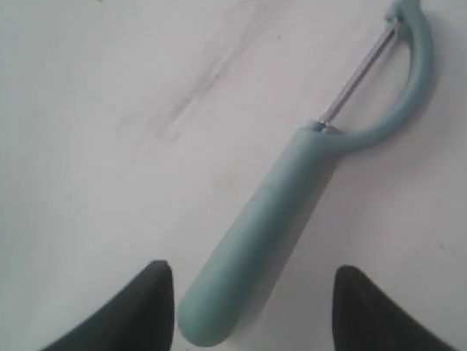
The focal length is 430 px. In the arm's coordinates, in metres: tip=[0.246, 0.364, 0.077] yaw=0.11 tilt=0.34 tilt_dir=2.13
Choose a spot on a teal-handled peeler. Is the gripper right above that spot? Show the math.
Teal-handled peeler: at (271, 227)
Where the gripper would land: (274, 261)
Offset right in the picture: about -0.001 m
Offset up in the picture: about 0.014 m
Picture right, in the arm's axes = (cos(yaw), sin(yaw)) = (cos(0.11), sin(0.11)) = (0.994, 0.110)
Picture up, in the arm's axes = (-sin(yaw), cos(yaw)) = (-0.110, 0.994)
Move = offset right * picture right + offset up * picture up = -0.001 * (0.994, 0.110) + 0.014 * (-0.110, 0.994) = (-0.003, 0.014) m
Goal = tip + move = (0.246, 0.364) + (-0.003, 0.014) = (0.243, 0.378) m
Distance to move = sqrt((-0.003)^2 + 0.014^2) = 0.014 m
Lined up (within 0.02 m)? 0.014 < 0.02, so yes
